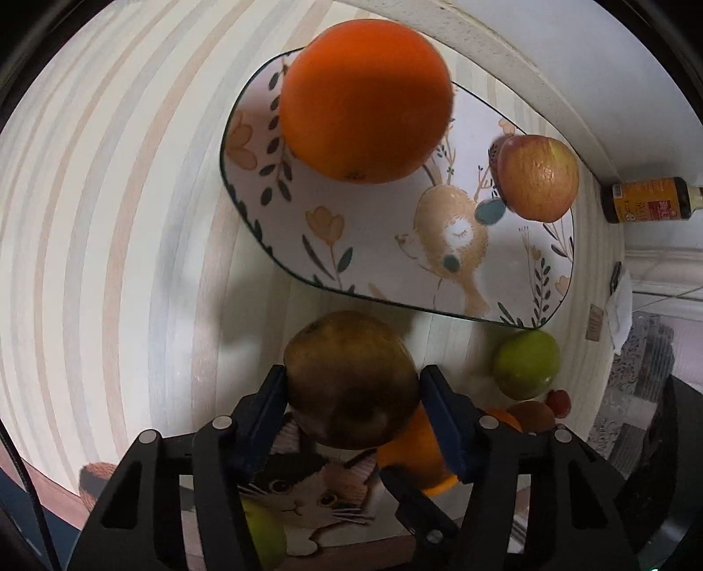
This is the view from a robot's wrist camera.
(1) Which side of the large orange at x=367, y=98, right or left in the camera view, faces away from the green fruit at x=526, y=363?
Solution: Left.
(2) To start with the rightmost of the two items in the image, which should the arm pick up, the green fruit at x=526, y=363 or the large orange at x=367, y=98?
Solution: The green fruit.
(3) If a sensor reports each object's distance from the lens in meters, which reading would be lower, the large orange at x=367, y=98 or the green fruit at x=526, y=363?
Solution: The large orange.
